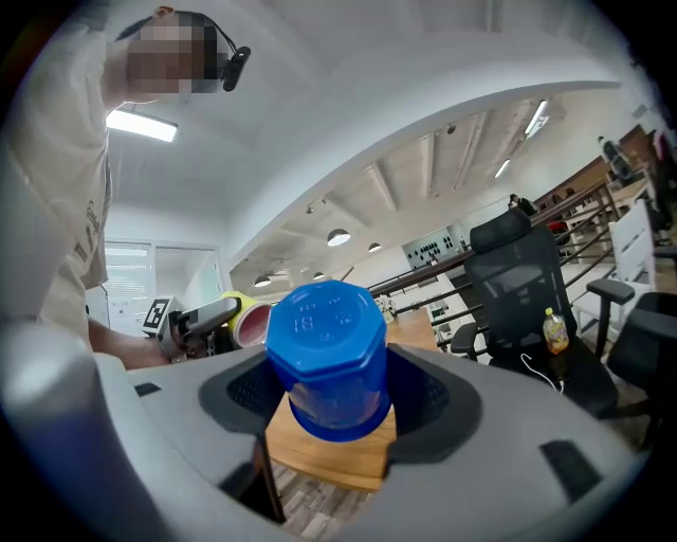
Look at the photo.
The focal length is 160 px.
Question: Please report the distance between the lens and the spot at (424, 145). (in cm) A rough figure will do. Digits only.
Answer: 311

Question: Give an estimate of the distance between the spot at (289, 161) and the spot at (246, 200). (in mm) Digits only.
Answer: 946

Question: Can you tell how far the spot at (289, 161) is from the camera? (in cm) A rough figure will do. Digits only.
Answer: 174

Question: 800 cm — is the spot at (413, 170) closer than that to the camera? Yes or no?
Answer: Yes.

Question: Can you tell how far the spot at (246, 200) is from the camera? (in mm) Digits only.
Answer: 2153

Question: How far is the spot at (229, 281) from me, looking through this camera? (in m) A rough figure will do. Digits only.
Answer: 2.19

